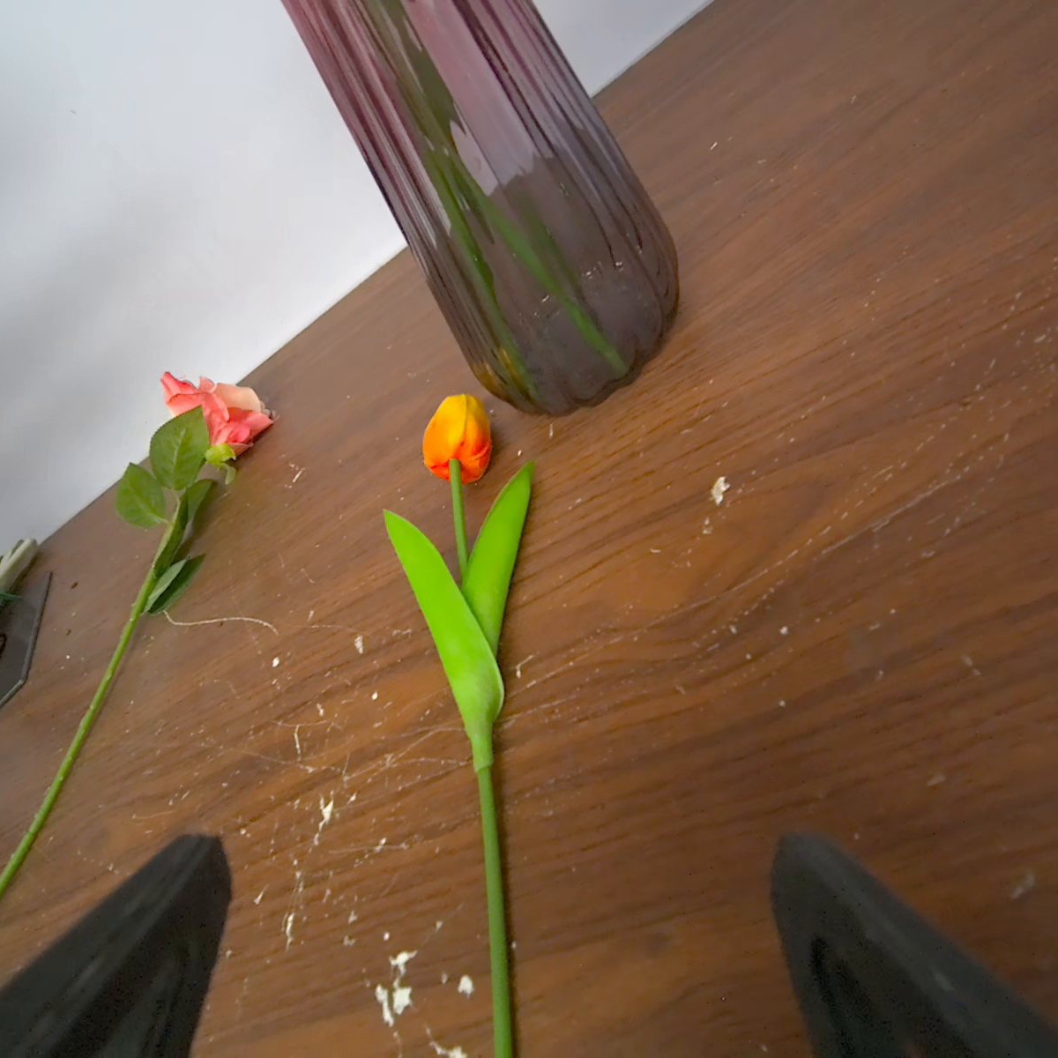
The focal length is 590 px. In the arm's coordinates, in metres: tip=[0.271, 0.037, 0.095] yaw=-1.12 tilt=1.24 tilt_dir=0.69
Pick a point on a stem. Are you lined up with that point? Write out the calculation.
Stem: pixel (484, 773)
Going straight down, the gripper lands at: (690, 950)
Error right in the picture ≈ -0.057 m
Error up in the picture ≈ 0.050 m
Picture right, in the arm's axes = (cos(yaw), sin(yaw)) = (cos(-1.12), sin(-1.12)) = (0.436, -0.900)
Picture up, in the arm's axes = (-sin(yaw), cos(yaw)) = (0.900, 0.436)
Move = error right * picture right + error up * picture up = -0.057 * (0.436, -0.900) + 0.050 * (0.900, 0.436) = (0.020, 0.073) m
New position = tip + move = (0.271, 0.037) + (0.020, 0.073) = (0.291, 0.110) m
Length of the move = sqrt(0.020^2 + 0.073^2) = 0.076 m
Lined up (within 0.02 m)? 0.076 >= 0.02, so no
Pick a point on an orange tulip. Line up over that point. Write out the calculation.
Orange tulip: pixel (460, 431)
Going straight down, the gripper lands at: (690, 950)
Error right in the picture ≈ -0.056 m
Error up in the picture ≈ 0.192 m
Picture right, in the arm's axes = (cos(yaw), sin(yaw)) = (cos(-1.12), sin(-1.12)) = (0.436, -0.900)
Picture up, in the arm's axes = (-sin(yaw), cos(yaw)) = (0.900, 0.436)
Move = error right * picture right + error up * picture up = -0.056 * (0.436, -0.900) + 0.192 * (0.900, 0.436) = (0.148, 0.134) m
New position = tip + move = (0.271, 0.037) + (0.148, 0.134) = (0.419, 0.171) m
Length of the move = sqrt(0.148^2 + 0.134^2) = 0.200 m
Lined up already (within 0.02 m)? 0.200 >= 0.02, so no
